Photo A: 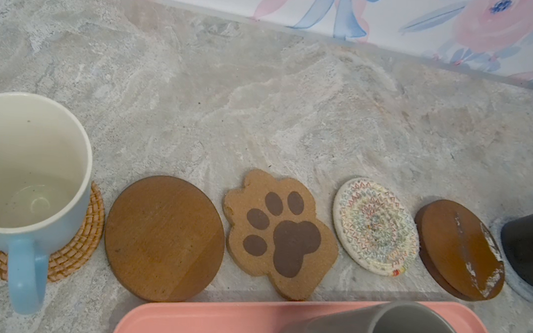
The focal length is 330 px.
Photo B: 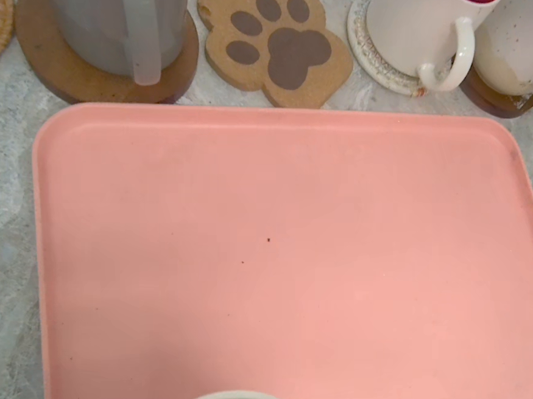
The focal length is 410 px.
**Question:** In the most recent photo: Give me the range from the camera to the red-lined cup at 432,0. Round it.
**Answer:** 30 cm.

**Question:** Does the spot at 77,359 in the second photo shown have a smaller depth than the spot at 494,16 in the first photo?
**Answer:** Yes.

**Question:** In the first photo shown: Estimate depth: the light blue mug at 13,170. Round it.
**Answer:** 21 cm.

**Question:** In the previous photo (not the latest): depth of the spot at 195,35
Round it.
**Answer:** 42 cm.

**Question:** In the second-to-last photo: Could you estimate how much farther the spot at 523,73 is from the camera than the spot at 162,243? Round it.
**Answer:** 48 cm.

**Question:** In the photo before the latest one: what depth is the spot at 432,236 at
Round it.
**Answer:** 43 cm.

